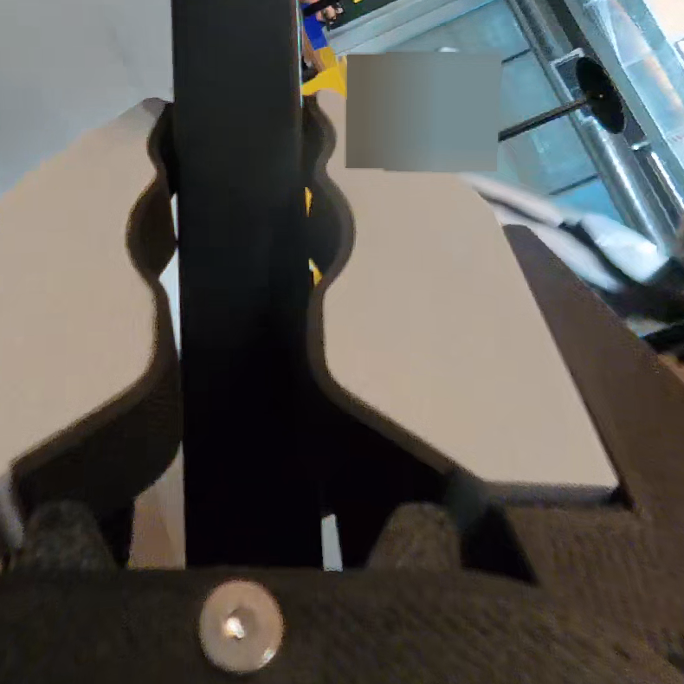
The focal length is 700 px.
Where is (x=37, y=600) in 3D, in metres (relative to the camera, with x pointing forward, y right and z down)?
(0.056, -0.023, 0.018)

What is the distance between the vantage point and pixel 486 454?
73 millimetres

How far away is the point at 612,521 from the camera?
0.07 meters

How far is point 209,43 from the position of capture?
10.3 cm

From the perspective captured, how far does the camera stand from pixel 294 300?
112mm

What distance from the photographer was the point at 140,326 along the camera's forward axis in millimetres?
78

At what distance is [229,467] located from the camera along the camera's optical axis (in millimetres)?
114

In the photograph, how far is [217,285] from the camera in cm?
11.0

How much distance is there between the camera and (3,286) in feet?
0.26

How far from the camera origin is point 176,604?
57mm
